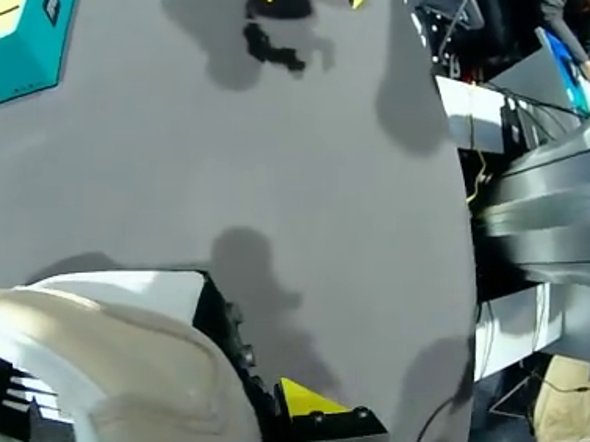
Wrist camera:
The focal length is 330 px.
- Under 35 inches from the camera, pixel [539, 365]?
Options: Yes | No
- No
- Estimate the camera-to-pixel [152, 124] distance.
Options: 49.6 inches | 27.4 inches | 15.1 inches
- 15.1 inches
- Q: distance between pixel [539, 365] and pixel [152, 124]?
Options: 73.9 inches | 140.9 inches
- 73.9 inches
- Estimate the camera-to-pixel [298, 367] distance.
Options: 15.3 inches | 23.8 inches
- 15.3 inches
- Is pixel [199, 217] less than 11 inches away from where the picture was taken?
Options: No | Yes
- No
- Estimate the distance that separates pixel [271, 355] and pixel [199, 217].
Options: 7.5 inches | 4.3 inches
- 7.5 inches
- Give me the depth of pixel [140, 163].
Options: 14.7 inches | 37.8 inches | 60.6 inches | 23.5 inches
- 14.7 inches
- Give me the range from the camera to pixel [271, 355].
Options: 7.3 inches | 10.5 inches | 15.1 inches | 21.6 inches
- 15.1 inches
